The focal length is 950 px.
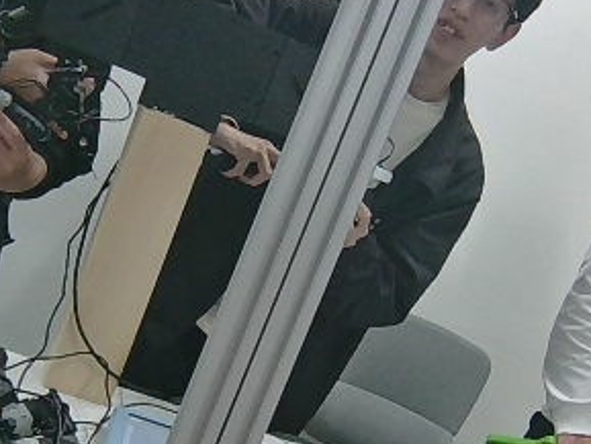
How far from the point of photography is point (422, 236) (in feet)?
5.319

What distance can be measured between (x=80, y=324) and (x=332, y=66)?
70.9cm

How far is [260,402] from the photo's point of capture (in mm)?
681

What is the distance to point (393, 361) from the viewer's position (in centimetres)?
261.5

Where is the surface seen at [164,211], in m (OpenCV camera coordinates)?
(-0.172, -0.013, 1.256)

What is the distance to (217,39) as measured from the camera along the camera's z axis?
1.240 metres

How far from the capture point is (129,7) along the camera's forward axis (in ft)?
3.975

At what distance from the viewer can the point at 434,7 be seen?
2.197 ft

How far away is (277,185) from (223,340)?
0.116 meters

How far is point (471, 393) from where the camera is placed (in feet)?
8.489

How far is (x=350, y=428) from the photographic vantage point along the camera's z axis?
2561mm

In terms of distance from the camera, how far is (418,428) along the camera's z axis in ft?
8.375

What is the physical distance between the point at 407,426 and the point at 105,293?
1.484 metres

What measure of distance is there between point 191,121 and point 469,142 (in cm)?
61.2

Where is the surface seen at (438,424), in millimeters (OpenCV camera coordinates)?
(395, 558, 2588)

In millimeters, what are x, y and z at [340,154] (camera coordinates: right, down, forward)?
(31, -46, 670)

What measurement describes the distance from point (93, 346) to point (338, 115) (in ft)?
2.322

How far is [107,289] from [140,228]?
93 mm
